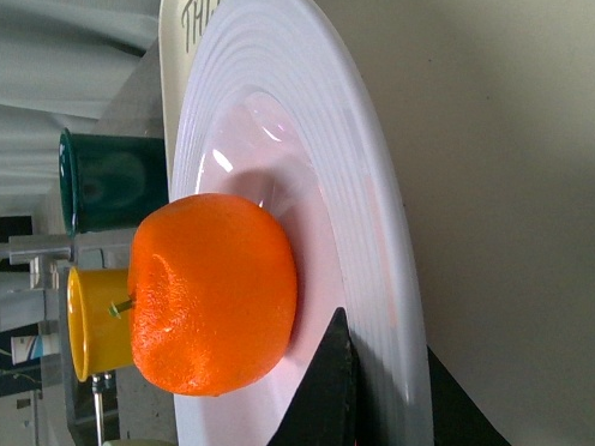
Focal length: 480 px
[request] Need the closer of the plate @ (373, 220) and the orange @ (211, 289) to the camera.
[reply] the plate
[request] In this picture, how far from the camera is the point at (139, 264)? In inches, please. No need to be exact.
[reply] 6 in
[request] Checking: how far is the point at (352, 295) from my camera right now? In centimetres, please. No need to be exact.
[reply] 8 cm
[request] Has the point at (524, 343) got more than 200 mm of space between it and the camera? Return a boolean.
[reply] false
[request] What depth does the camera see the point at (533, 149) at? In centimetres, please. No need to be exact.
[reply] 11 cm
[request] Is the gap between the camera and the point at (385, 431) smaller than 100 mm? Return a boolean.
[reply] true
